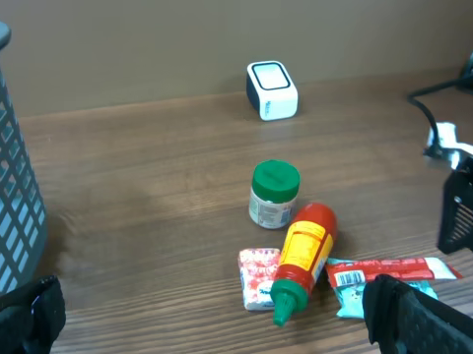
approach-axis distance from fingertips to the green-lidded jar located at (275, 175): 0.334 m
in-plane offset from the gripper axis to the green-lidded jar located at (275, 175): 0.078 m right; 0.122 m down
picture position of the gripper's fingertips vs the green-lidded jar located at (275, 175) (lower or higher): lower
